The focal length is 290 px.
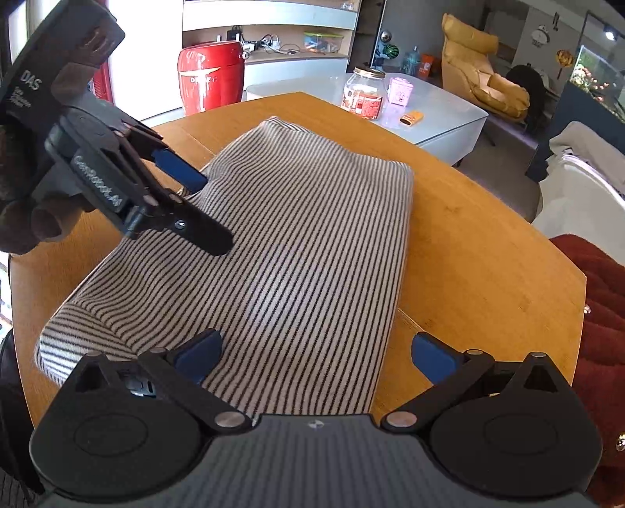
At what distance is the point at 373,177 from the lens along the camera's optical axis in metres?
0.259

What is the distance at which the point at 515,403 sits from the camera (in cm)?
5.1

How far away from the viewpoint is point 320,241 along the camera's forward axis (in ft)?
0.618

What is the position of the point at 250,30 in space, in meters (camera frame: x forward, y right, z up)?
(1.804, -0.547, 1.970)

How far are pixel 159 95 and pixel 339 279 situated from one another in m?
2.055

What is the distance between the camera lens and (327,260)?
0.181 metres

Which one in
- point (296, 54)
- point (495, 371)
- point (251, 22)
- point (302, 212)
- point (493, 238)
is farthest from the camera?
point (296, 54)

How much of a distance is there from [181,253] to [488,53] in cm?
314.6

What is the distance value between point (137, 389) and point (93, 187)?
0.094 m

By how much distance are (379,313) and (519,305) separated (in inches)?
6.68

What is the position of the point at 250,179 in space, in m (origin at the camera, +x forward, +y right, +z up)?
(0.220, -0.052, 0.068)

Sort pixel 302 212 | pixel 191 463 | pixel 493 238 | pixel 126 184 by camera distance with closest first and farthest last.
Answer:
pixel 191 463, pixel 126 184, pixel 302 212, pixel 493 238

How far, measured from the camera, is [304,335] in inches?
5.91

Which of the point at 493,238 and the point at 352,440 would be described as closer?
the point at 352,440

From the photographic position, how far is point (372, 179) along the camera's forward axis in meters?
0.251

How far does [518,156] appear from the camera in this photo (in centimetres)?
202.6

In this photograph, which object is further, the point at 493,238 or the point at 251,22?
the point at 251,22

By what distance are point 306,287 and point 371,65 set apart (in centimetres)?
351.3

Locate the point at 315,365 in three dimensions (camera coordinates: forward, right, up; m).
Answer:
(0.141, -0.001, -0.050)

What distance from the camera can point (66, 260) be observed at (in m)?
0.190

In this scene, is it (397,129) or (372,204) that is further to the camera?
(397,129)

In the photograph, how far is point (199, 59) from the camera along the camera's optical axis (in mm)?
756

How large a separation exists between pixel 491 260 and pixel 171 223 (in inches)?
11.27
